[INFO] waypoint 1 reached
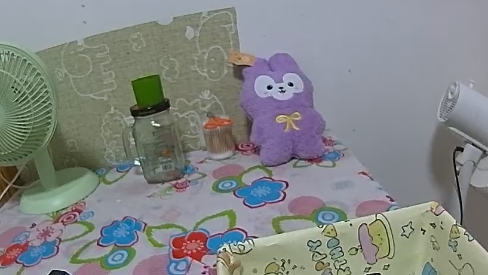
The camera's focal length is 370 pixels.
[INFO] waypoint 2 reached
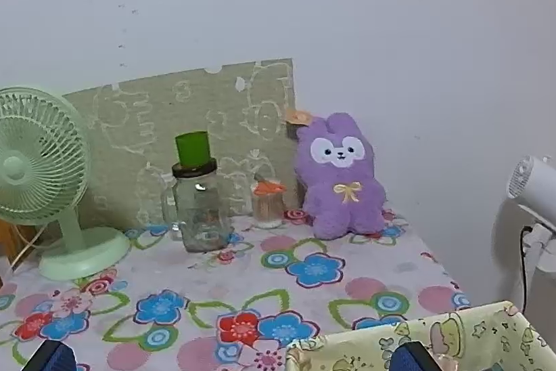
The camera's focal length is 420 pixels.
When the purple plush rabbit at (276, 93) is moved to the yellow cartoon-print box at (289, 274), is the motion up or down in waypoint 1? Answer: down
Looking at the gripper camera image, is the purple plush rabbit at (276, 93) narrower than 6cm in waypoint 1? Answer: nope
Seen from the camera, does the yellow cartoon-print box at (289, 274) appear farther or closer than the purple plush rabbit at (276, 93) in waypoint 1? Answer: closer
